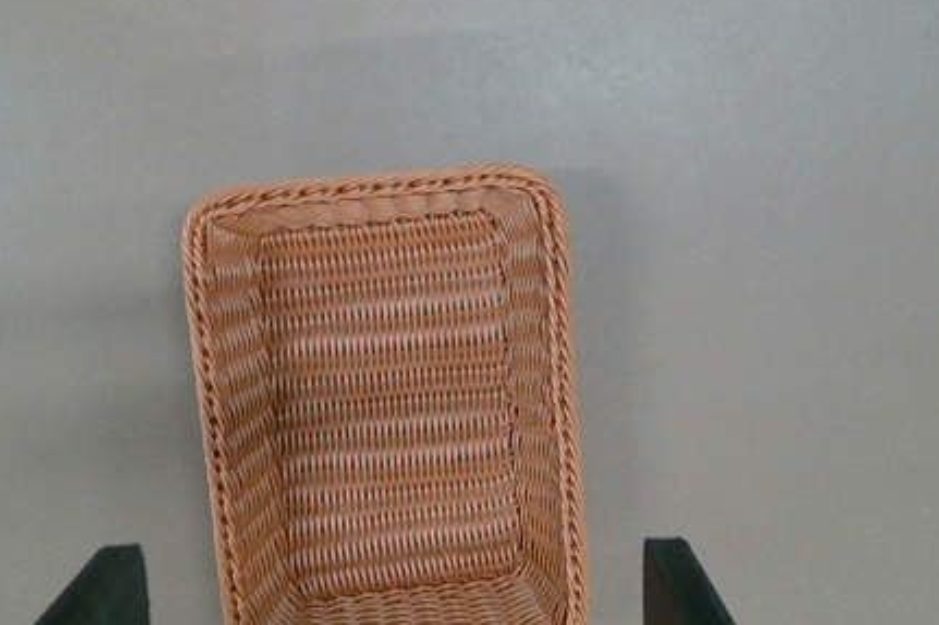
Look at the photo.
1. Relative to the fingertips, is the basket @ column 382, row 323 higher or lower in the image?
The basket @ column 382, row 323 is higher in the image.
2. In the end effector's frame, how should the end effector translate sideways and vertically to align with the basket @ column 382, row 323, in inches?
Go 1.4 in to the left and 1.7 in down.
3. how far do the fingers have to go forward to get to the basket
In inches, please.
Roughly 17.0 in.
